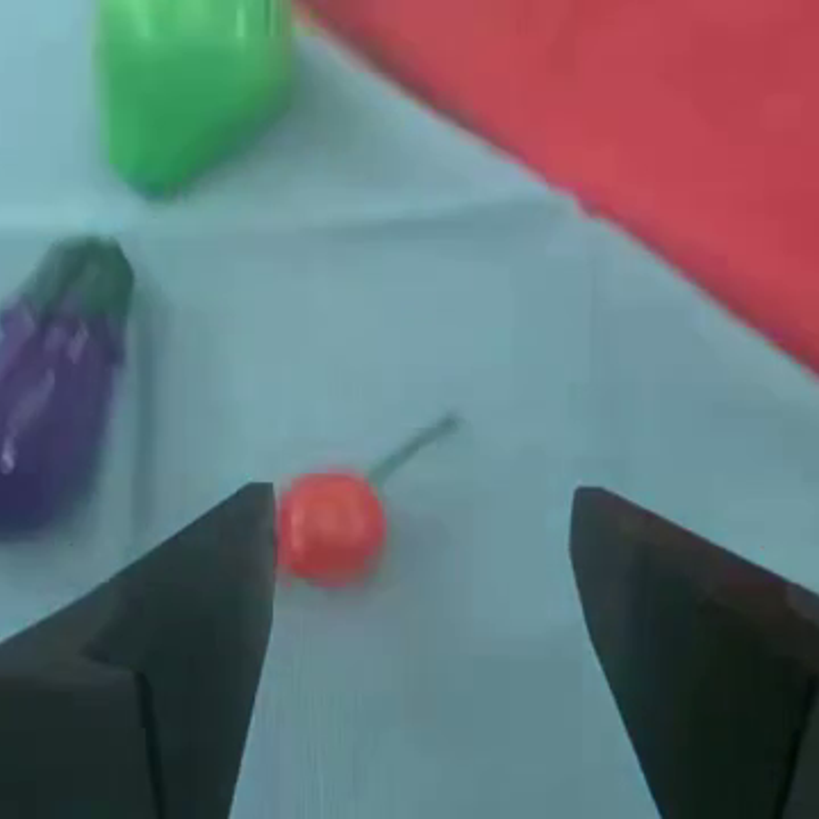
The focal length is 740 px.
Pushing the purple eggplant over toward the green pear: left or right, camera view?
right

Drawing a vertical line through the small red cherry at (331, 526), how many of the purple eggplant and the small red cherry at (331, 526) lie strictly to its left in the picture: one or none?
one

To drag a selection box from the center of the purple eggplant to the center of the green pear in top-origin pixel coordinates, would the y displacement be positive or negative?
negative

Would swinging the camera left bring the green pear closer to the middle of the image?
yes

